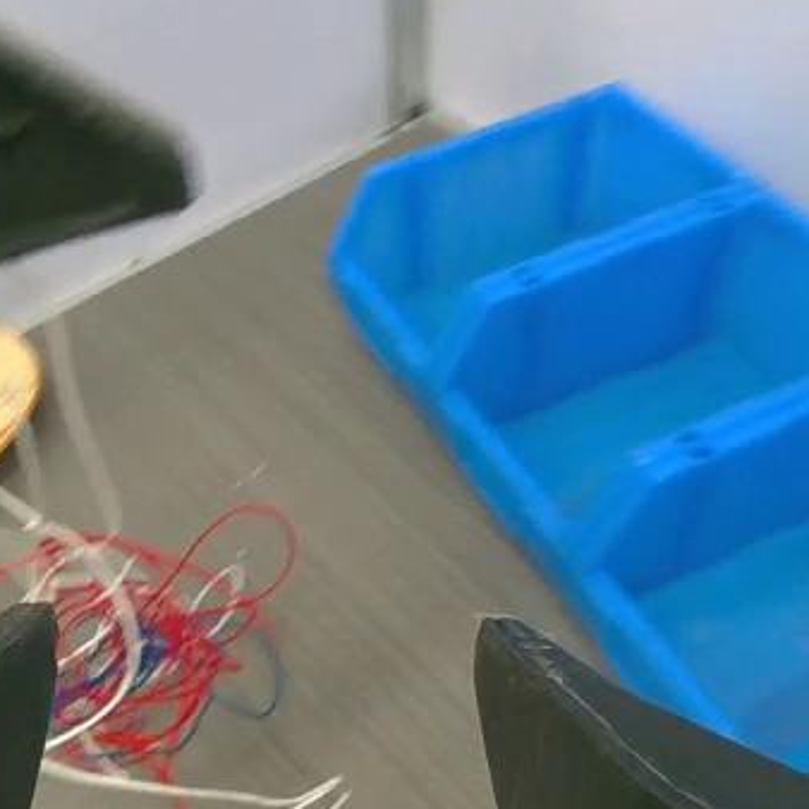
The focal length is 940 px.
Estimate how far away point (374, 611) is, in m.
0.554
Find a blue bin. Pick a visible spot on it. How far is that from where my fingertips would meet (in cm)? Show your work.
Where the fingertips would meet: pixel (261, 636), depth ≈ 14.9 cm
Blue bin: pixel (506, 195), depth ≈ 68.7 cm
Ahead = object depth − fingertip depth = 68.7 − 14.9 = 53.8 cm
Right of the fingertips ≈ 17.0 cm
Down from the fingertips ≈ -25.9 cm
Straight-line distance = √(ahead² + right² + down²) = √(53.8² + 17.0² + (-25.9)²) = 62.1 cm
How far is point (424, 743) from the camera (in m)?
0.501
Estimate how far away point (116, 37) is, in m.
0.713
